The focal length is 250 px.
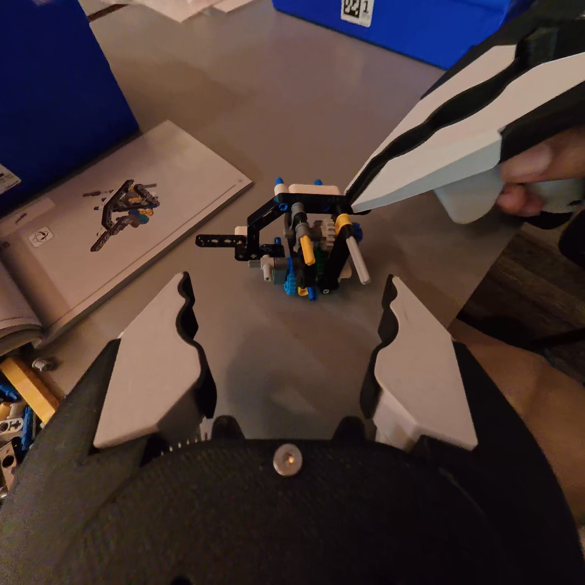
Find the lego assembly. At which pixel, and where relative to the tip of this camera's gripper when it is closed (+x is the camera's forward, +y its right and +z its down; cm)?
(294,243), offset (-1.7, 0.1, -1.2)

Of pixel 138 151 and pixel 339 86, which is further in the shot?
pixel 339 86

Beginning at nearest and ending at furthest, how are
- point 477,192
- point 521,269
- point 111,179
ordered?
point 477,192 < point 111,179 < point 521,269

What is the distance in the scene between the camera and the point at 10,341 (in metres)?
0.149

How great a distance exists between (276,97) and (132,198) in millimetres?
183

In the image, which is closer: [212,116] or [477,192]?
[477,192]

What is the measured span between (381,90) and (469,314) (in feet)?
2.925

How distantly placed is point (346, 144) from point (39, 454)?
272 mm

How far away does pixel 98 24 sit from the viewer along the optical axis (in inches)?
13.25

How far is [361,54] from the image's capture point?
28.9 centimetres

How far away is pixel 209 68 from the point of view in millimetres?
288

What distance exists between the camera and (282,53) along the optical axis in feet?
0.966

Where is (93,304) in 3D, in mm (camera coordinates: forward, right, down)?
(174, -141, 8)

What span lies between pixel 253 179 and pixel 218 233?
6.2 centimetres

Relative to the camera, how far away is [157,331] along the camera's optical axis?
0.087 meters

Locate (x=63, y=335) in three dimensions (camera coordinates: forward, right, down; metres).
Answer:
(0.169, -0.158, 0.030)

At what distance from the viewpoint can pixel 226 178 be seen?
0.216 meters

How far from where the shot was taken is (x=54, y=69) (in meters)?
0.179

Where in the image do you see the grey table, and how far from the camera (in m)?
(269, 104), 0.258 m
